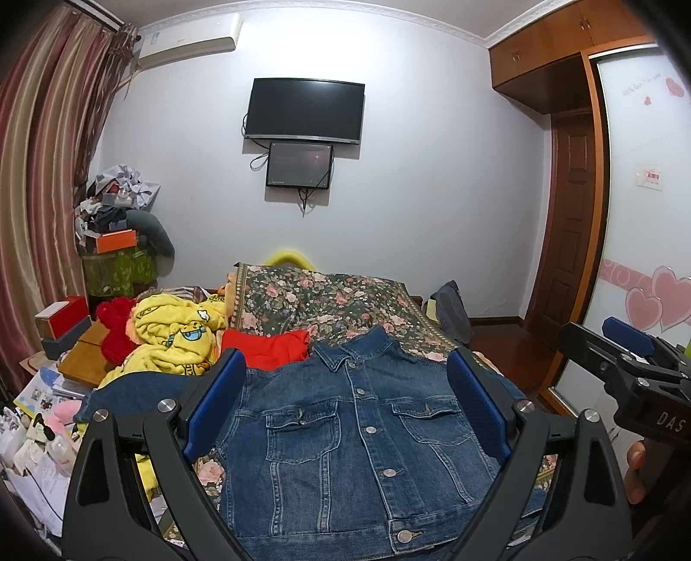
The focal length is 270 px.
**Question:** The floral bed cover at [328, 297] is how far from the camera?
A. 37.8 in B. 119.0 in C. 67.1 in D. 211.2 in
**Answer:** A

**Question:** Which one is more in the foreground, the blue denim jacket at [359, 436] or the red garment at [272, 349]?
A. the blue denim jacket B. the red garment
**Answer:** A

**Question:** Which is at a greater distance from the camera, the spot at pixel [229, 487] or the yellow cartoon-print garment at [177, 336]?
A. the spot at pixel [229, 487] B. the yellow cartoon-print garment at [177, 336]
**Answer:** B

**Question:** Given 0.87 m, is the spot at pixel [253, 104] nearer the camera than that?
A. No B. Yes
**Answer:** A

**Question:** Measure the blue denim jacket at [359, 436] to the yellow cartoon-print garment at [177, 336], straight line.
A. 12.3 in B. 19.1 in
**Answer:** B

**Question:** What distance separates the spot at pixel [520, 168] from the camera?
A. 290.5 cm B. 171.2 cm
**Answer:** B

